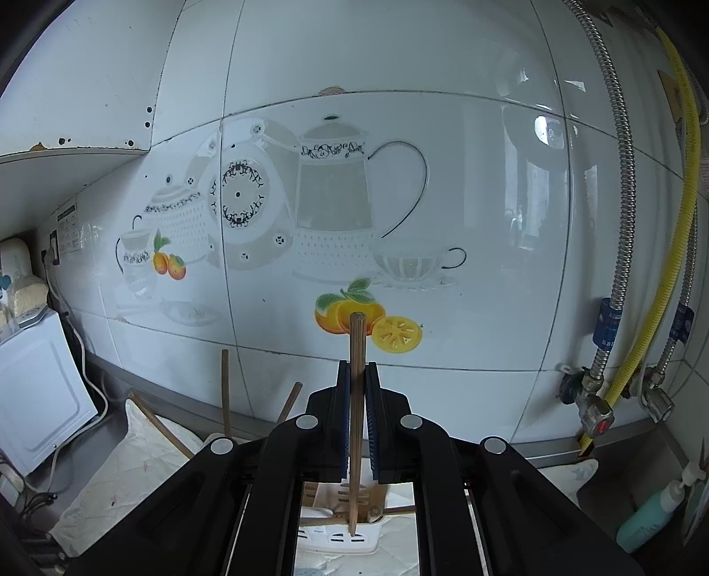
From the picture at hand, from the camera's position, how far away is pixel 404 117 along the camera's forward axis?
7.20 inches

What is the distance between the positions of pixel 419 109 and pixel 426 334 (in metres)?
0.20

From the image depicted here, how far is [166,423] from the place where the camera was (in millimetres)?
334

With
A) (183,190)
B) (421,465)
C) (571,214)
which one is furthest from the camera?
(183,190)

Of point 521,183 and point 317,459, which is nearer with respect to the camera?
point 317,459

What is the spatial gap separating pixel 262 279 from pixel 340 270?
0.08m

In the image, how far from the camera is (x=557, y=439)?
246 mm

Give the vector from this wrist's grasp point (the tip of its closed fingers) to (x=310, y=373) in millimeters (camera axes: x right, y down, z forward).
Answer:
(-46, 39, 149)

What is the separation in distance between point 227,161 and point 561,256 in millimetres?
324

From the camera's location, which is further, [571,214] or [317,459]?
[571,214]

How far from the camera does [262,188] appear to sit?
0.737 ft

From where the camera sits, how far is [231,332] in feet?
0.93

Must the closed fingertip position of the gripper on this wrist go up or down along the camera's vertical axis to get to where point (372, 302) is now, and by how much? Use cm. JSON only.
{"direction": "up", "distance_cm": 3.5}

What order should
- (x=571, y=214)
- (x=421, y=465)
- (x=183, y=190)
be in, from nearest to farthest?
(x=421, y=465) < (x=571, y=214) < (x=183, y=190)

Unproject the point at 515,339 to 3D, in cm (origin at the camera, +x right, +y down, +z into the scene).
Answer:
(15.2, 3.5, 22.3)

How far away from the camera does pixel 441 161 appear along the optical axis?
0.623ft

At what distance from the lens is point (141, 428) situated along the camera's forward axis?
349 mm

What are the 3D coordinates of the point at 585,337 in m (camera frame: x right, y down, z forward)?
(0.239, 0.037, 0.204)

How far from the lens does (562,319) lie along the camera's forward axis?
0.21 m

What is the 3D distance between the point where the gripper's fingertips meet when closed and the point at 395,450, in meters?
0.06

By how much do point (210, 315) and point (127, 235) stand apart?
0.19m

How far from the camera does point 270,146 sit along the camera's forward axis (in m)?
0.21

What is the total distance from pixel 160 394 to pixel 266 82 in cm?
45.4

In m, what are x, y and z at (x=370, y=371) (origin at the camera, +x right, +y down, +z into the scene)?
(0.007, 0.030, 0.114)

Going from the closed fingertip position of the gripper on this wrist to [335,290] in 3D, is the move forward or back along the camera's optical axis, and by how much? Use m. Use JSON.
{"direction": "forward", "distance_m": 0.113}

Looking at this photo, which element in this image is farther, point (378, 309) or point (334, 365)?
point (334, 365)

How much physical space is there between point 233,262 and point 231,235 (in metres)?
0.03
